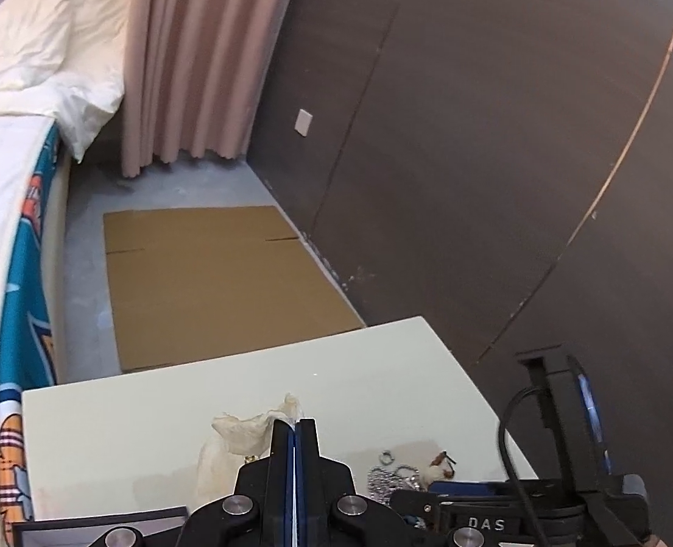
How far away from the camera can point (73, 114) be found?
73.3cm

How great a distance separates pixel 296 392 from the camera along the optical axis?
12.49 inches

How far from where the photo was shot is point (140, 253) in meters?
1.035

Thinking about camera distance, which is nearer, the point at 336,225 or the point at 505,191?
the point at 505,191

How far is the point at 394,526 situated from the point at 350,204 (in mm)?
1126

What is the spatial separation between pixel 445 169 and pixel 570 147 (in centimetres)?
32.2

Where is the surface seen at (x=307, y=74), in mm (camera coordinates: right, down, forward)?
(-88, -771, 1297)

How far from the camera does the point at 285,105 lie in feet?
4.714

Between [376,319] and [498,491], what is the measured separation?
86.7cm

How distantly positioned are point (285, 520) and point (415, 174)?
0.947 m

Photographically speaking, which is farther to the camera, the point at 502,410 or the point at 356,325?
the point at 356,325

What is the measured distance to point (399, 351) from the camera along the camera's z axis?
15.90 inches

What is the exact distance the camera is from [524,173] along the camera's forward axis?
690mm

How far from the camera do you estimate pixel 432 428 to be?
33.6cm

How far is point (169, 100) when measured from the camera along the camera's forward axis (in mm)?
1272

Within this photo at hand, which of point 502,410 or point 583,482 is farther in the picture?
point 502,410

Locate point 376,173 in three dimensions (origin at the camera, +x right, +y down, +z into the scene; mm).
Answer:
(117, -289, 1055)

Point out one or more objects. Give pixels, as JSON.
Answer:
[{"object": "cream organza pouch", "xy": [237, 433]}]
